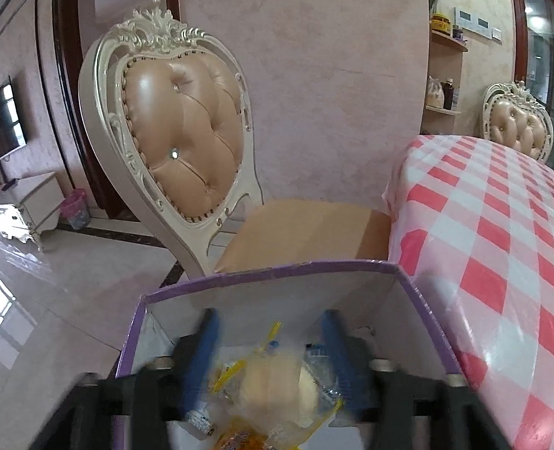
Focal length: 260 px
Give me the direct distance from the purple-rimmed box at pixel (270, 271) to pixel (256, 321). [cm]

about 6.5 cm

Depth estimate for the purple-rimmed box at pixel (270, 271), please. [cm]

about 21.2 cm

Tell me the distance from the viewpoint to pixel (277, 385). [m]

about 0.174 m

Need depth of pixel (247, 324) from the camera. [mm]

about 242 mm

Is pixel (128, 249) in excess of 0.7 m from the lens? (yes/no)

yes

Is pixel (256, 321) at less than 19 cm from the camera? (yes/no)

no

